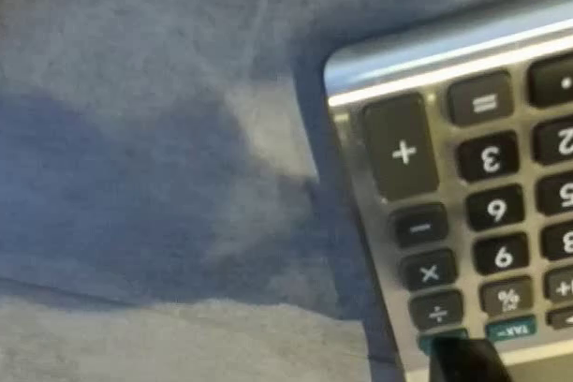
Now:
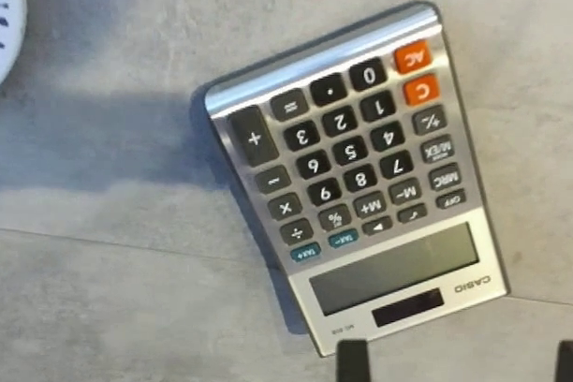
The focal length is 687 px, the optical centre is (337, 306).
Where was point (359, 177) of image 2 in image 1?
[571, 237]
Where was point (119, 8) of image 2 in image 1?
out of view
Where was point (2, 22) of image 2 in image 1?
out of view
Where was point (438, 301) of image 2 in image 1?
out of view
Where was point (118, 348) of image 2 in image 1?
out of view
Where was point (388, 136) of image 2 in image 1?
out of view
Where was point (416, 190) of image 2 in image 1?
out of view
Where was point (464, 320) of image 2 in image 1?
out of view
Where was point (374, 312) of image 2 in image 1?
out of view
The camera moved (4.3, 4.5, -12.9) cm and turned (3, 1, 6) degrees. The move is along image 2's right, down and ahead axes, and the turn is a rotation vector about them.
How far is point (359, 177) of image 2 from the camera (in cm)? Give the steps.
Same point in image 1: (571, 237)
Lens distortion: small
Corrected for the turn = (571, 237) rotated by (-3, -1, -6) degrees = (550, 250)
Shift in x = 550 - 359 = 191 px
Pixels from centre = 550 - 337 = 213 px
Depth = (focal length × move right - pixels from centre × move ahead) / shift = (687 × 4.3 - 213 × (-12.9)) / 191 = (2954.1 - (-2747.7)) / 191 = 5701.8 / 191 = 29.9 cm
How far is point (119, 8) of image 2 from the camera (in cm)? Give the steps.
Same point in image 1: out of view, so can't triangulate
Depth by eye ≈ 26.1 cm
